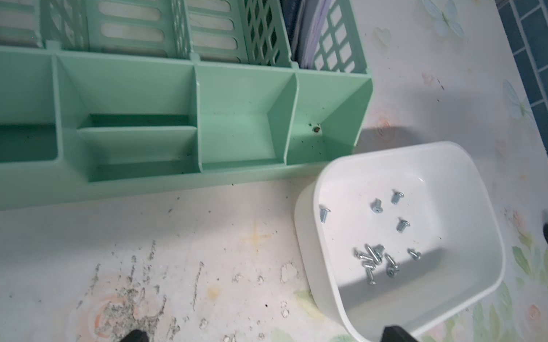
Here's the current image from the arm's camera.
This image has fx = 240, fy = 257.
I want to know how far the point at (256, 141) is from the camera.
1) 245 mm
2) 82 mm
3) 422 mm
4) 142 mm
1) 245 mm
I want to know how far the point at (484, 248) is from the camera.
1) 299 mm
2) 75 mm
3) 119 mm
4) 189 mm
1) 299 mm
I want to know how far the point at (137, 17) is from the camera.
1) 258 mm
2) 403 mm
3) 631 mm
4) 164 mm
1) 258 mm
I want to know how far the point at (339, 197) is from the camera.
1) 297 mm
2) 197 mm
1) 297 mm
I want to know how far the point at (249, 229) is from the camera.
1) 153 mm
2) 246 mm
2) 246 mm
